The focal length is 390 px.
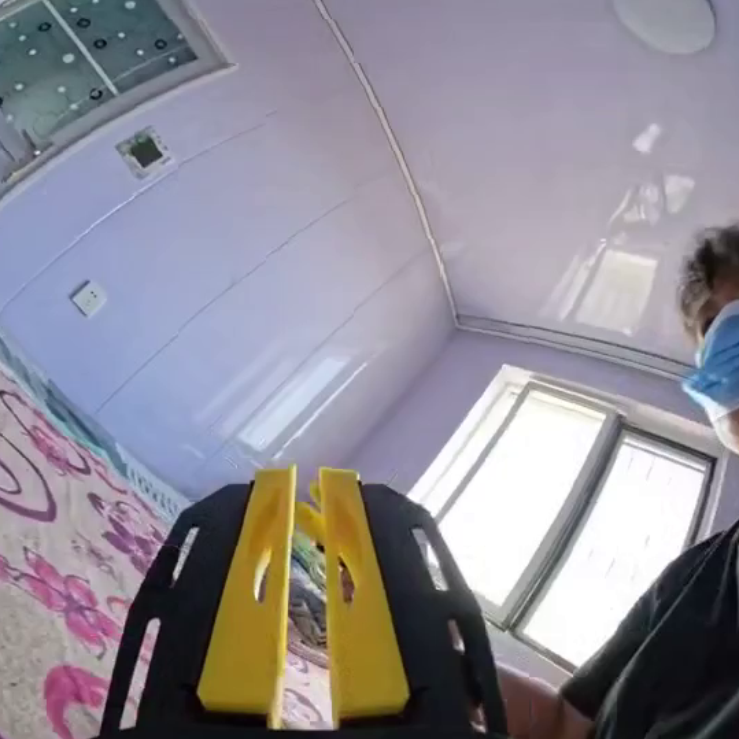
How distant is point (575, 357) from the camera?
2405 mm

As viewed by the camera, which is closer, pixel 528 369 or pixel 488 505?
pixel 488 505

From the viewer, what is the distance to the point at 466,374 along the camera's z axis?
2.603 m

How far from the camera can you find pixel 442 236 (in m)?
2.530

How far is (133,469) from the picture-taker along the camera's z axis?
3.809ft

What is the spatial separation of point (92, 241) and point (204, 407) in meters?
0.860

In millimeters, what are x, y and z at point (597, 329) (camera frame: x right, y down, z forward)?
(1417, -311, 2242)

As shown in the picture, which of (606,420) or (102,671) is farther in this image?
(606,420)

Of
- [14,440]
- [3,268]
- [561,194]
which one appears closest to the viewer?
[14,440]

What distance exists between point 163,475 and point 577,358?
8.214ft

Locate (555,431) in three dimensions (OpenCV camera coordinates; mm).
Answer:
(1096, 309, 2120)

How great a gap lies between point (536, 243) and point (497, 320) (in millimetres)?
727

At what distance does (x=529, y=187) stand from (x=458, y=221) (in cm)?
53.6

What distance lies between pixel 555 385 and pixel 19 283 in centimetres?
277.6

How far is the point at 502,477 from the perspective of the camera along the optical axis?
2010 mm

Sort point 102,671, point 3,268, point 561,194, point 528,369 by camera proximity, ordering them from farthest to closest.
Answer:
point 528,369 > point 561,194 > point 3,268 > point 102,671

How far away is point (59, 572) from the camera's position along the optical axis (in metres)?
0.254

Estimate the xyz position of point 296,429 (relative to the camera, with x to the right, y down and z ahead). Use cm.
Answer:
(-39.0, 31.8, 203.3)

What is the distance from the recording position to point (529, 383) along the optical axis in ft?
8.040

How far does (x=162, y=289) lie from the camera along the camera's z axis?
1434mm

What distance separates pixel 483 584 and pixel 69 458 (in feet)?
5.762

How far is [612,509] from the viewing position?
1.724m

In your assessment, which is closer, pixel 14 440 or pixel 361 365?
pixel 14 440
